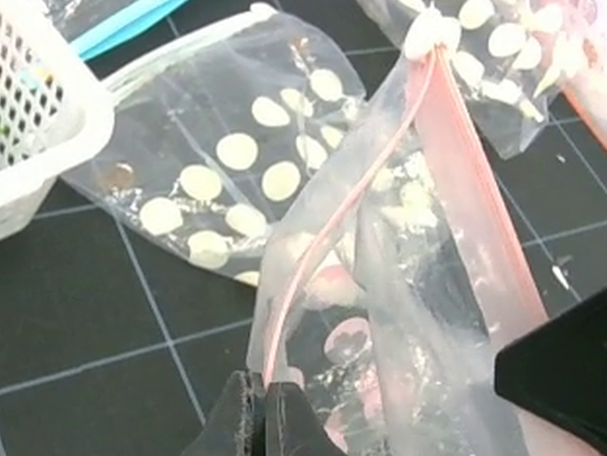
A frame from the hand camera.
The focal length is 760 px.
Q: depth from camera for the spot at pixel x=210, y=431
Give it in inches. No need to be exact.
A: 5 inches
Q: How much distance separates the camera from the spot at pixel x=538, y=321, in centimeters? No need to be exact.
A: 19 centimeters
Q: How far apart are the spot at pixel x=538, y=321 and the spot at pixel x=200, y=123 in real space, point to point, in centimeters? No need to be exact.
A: 40 centimeters
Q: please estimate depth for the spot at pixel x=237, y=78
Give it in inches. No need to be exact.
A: 23 inches
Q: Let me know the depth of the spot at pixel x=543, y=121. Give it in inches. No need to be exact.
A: 25 inches
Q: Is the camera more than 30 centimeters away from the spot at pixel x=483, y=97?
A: Yes
